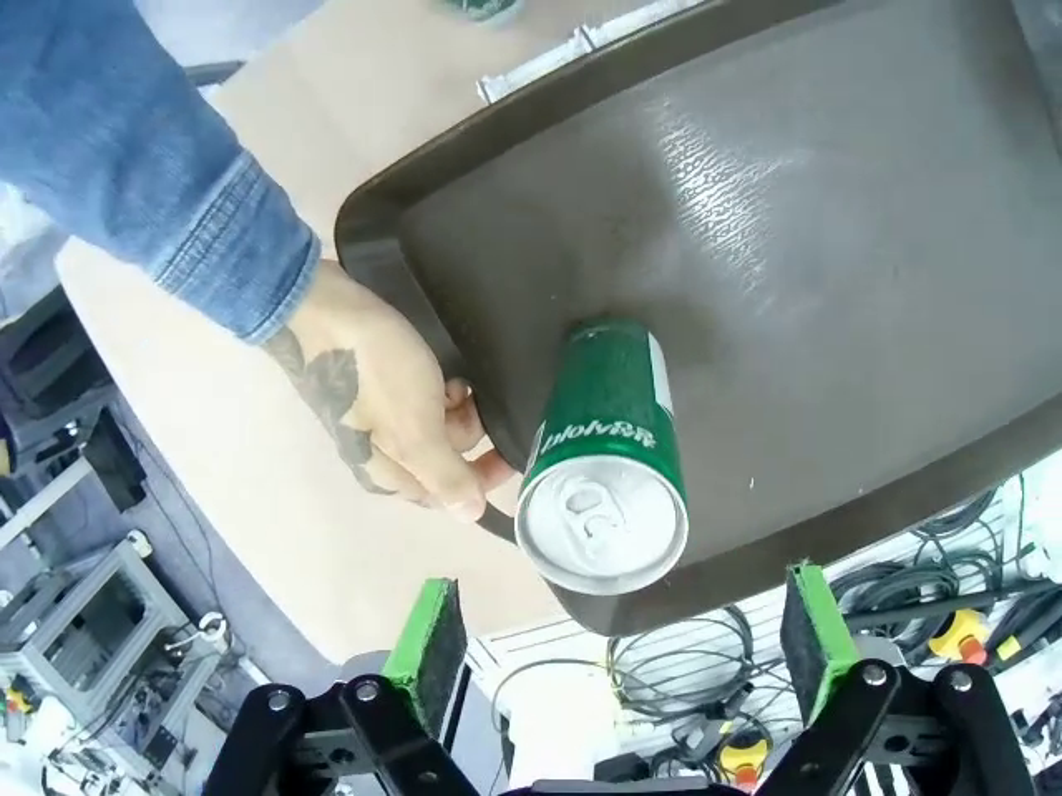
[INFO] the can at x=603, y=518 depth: 17.3cm.
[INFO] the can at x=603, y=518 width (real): 4.6cm.
